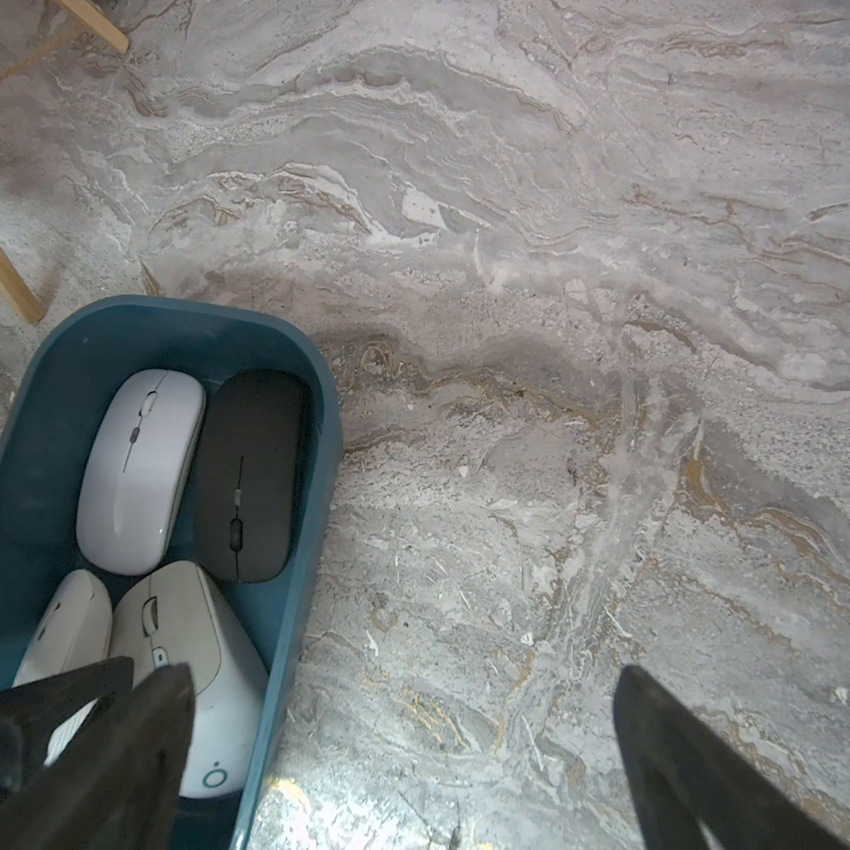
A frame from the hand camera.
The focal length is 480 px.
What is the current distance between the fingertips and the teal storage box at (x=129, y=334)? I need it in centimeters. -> 24.5 centimeters.
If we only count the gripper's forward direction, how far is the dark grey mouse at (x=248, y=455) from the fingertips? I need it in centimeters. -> 15.7 centimeters.
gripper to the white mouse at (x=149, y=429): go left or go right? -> Left.
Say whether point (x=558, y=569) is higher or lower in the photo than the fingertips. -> Higher.
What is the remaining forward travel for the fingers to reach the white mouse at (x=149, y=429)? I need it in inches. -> 6.8 inches.
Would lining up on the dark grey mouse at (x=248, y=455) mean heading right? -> No.
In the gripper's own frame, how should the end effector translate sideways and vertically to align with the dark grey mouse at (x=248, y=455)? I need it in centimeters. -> Left by 8.6 centimeters, down by 4.3 centimeters.
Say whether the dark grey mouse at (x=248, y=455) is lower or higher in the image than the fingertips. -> Higher.
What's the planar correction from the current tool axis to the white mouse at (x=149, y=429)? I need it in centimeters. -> Left by 14.5 centimeters, down by 3.6 centimeters.
